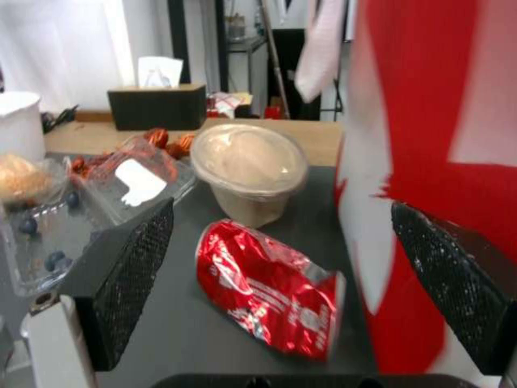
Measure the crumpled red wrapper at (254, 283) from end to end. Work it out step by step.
Real span ≈ 14.0 cm
Opposite edges: (196, 253), (338, 327)
Apparent span = √((338 − 196)² + (327 − 253)²) = 160 px
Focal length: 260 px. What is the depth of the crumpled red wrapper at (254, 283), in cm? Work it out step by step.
Distance = focal length × real span / apparent span = 260 × 14.0 / 160 = 22.8 cm
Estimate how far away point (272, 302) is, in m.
0.22
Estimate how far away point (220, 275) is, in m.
0.24
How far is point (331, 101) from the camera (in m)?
2.48
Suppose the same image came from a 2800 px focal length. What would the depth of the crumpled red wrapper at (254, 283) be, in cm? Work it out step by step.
Distance = focal length × real span / apparent span = 2800 × 14.0 / 160 = 245.0 cm
